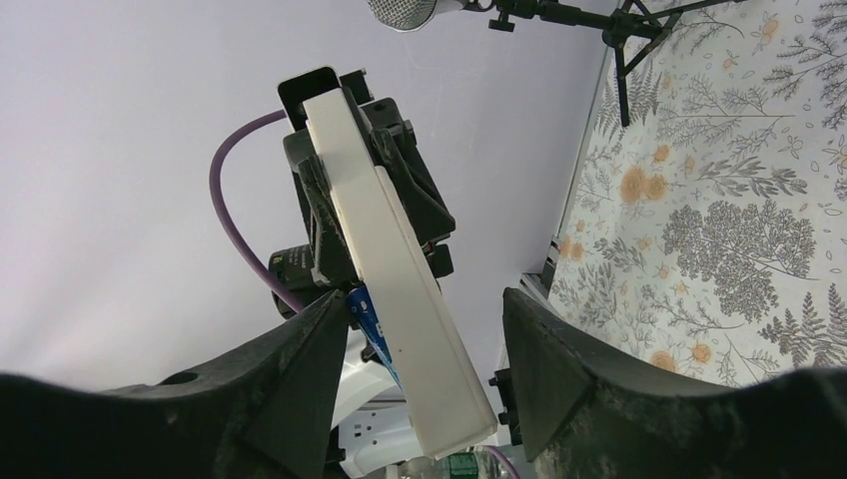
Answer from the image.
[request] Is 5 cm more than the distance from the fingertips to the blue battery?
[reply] yes
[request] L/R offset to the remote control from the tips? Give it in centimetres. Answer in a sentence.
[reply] The side offset from the fingertips to the remote control works out to 1.2 cm left.
